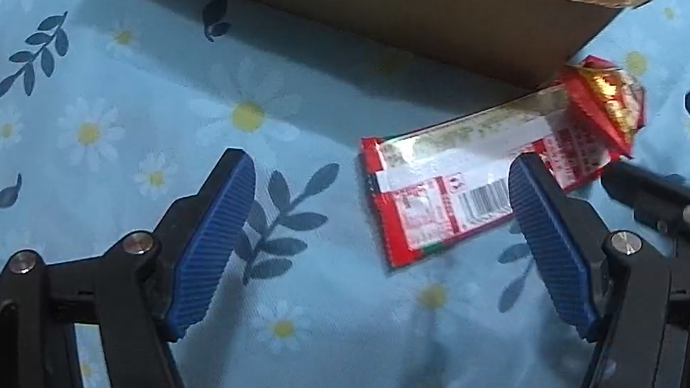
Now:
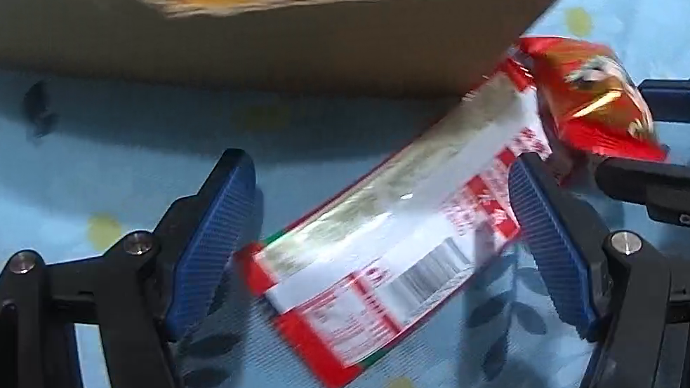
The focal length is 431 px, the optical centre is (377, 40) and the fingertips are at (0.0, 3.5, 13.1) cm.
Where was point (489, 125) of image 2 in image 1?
[556, 111]
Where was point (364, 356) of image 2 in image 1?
[427, 243]
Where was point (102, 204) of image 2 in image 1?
[253, 95]
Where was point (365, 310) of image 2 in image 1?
[440, 206]
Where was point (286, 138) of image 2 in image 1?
[406, 82]
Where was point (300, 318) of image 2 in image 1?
[392, 199]
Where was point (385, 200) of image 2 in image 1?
[475, 134]
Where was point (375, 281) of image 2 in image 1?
[453, 188]
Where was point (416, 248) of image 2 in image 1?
[487, 175]
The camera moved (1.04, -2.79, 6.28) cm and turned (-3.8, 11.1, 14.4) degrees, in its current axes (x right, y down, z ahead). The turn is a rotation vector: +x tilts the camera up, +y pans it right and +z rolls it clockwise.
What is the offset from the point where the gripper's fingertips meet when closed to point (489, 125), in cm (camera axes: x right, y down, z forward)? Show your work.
In image 1: (556, 111)
Lens distortion: significant, but it mostly cancels in the depth
With the camera's turn undone = (556, 111) rotated by (3.8, -11.1, -14.4) degrees = (472, 45)
Parallax in y = 45 - 125 = -80 px
Pixels from centre = 45 - 40 = 5 px
Depth = (focal length * move down - pixels from centre * move ahead) / parallax = (431 * (-2.79) - 5 * 6.28) / (-80) = (-1202.49 - 31.4) / (-80) = -1233.89 / (-80) = 15.4 cm
Right of the camera ≈ 4.2 cm
Down from the camera ≈ 3.2 cm
From the fingertips = (right, down, depth) - fingertips = (4.2, 3.2, 15.4) - (0.0, 3.5, 13.1) = (4.2, -0.3, 2.3) cm
Is that point where the fingertips would close? no
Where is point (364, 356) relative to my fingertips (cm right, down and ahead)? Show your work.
In image 1: (427, 243)
Lens distortion: too large to triangulate
Estimated depth ≈ 11.4 cm
Right of the camera ≈ -0.4 cm
Down from the camera ≈ 10.4 cm
From the fingertips = (right, down, depth) - fingertips = (-0.4, 10.4, 11.4) - (0.0, 3.5, 13.1) = (-0.4, 6.9, -1.7) cm
Is that point where the fingertips would close? no
